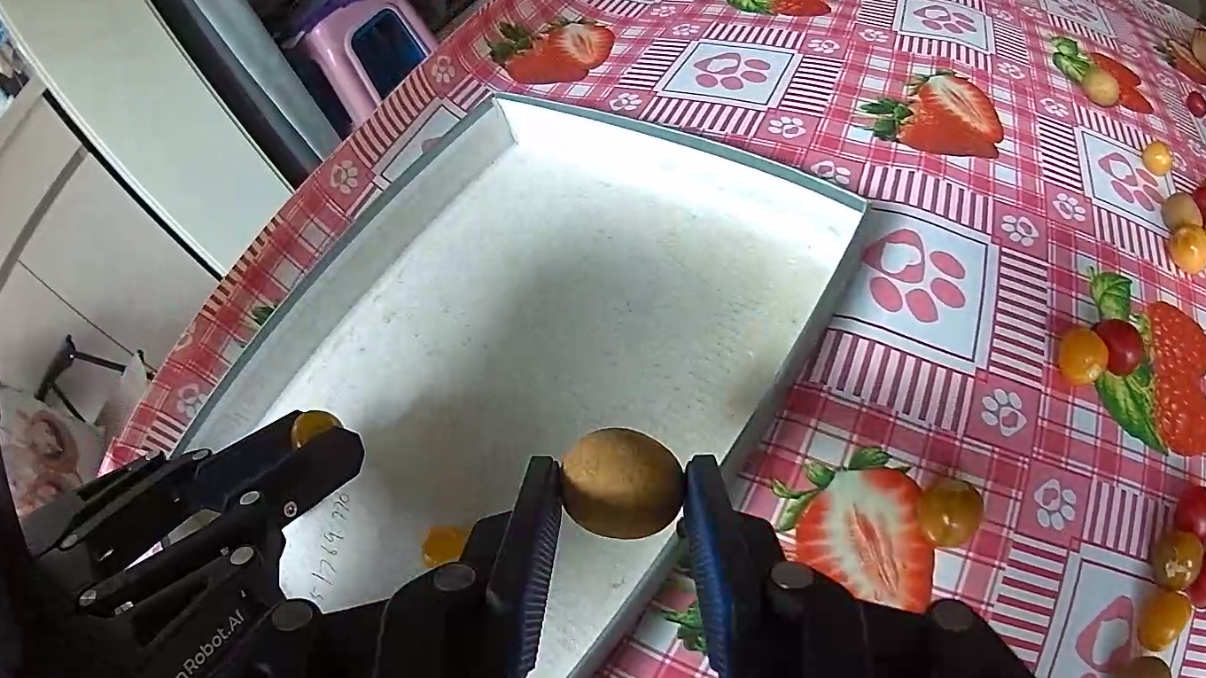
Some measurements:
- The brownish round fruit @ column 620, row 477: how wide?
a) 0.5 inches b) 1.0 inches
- b
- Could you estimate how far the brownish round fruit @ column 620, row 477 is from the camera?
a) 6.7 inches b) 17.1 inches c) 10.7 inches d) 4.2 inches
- d
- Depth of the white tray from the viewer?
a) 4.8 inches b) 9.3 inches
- b
